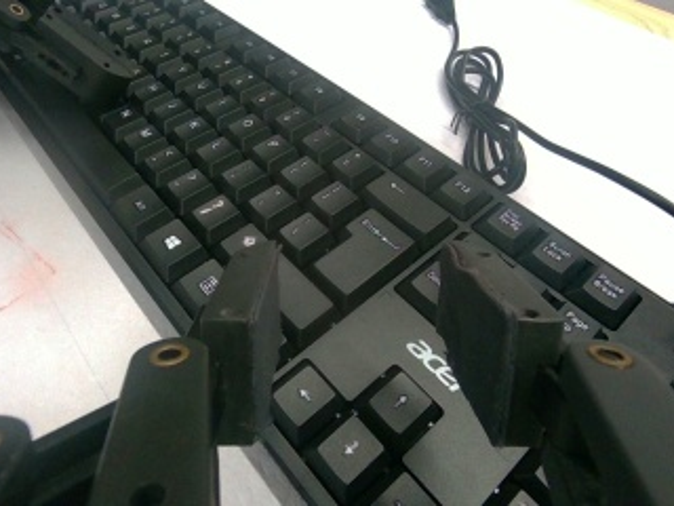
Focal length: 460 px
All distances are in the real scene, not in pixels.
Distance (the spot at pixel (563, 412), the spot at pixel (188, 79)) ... 21.4 centimetres
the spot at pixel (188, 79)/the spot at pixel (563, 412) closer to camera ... the spot at pixel (563, 412)
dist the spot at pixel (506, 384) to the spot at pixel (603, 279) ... 10.1 centimetres
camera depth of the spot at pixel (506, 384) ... 7.5 centimetres
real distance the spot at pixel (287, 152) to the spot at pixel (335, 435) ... 11.3 centimetres
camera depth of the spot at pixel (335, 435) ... 12.2 centimetres
